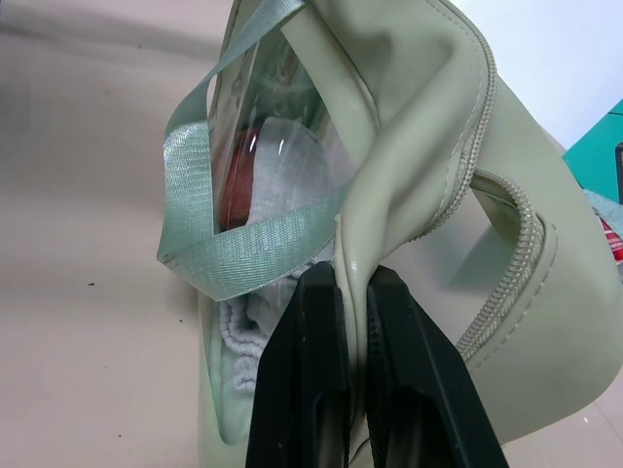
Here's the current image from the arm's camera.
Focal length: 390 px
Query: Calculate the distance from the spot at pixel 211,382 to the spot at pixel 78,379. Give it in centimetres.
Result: 5.8 centimetres
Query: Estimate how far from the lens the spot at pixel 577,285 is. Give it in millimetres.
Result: 84 millimetres
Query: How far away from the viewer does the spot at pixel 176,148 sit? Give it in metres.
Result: 0.165 metres
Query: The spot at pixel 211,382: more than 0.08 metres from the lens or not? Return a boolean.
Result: True
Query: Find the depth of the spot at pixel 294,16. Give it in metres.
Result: 0.148 metres
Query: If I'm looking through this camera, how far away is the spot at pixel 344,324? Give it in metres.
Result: 0.069 metres
